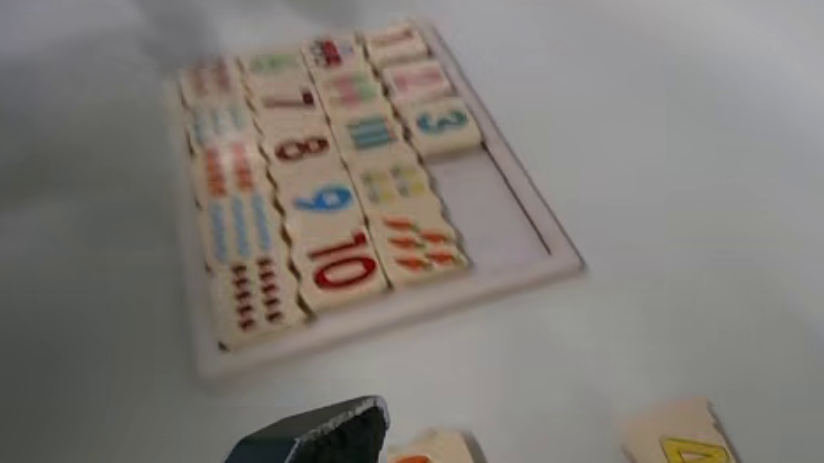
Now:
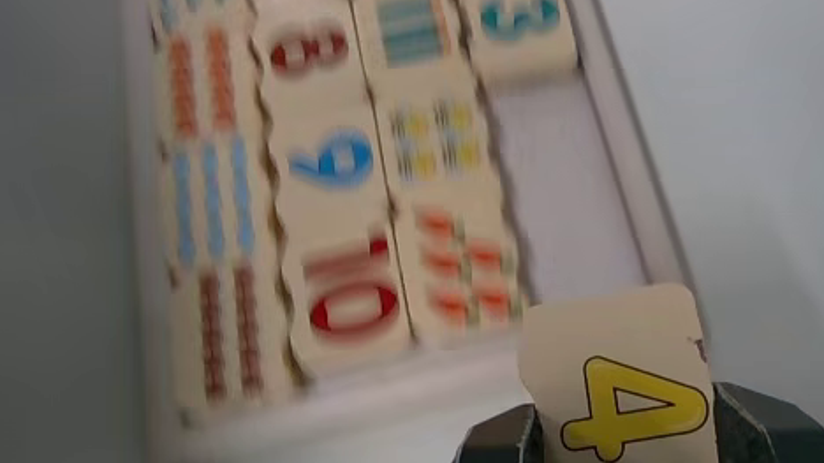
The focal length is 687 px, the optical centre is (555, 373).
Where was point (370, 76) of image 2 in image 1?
[345, 157]
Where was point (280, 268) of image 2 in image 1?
[291, 257]
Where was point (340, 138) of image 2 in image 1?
[328, 188]
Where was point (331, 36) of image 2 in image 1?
[317, 140]
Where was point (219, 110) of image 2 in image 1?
[241, 182]
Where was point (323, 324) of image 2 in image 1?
[324, 282]
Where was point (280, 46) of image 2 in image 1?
[282, 148]
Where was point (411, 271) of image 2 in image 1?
[383, 249]
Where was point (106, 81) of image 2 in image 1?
[155, 177]
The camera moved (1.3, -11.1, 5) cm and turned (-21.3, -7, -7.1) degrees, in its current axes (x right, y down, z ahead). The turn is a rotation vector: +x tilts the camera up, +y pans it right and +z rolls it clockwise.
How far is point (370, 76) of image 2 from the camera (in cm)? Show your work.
In image 1: (345, 157)
Lens distortion: small
Without the rotation = (345, 157) rotated by (21.3, 7, 7.1) degrees = (449, -191)
Shift in y = -191 - 76 = -267 px
Pixels from centre = -191 - 373 = -564 px
Depth = (focal length * move down - pixels from centre * move ahead) / shift = (687 * (-11.1) - (-564) * 5) / (-267) = (-7625.7 - (-2820)) / (-267) = -4805.7 / (-267) = 18.0 cm
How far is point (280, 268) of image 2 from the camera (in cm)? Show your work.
In image 1: (291, 257)
Lens distortion: small
Without the rotation = (291, 257) rotated by (21.3, 7, 7.1) degrees = (387, -59)
Shift in y = -59 - 268 = -327 px
Pixels from centre = -59 - 373 = -432 px
Depth = (focal length * move down - pixels from centre * move ahead) / shift = (687 * (-11.1) - (-432) * 5) / (-327) = (-7625.7 - (-2160)) / (-327) = -5465.7 / (-327) = 16.7 cm
